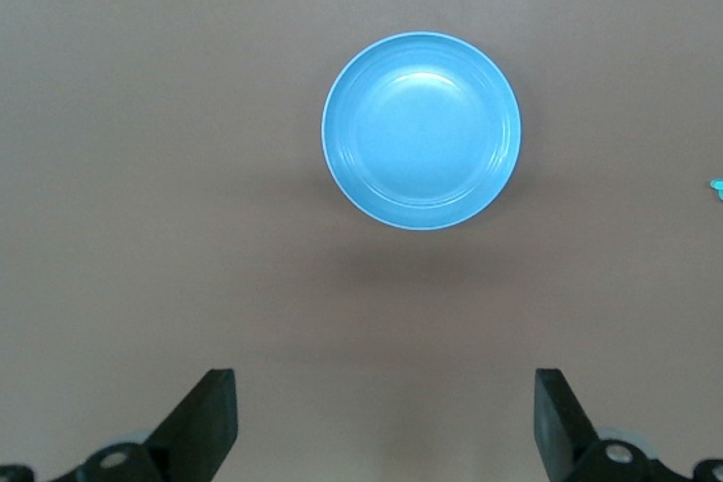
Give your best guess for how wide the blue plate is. 19.7 centimeters
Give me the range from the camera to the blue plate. 52.1 centimeters
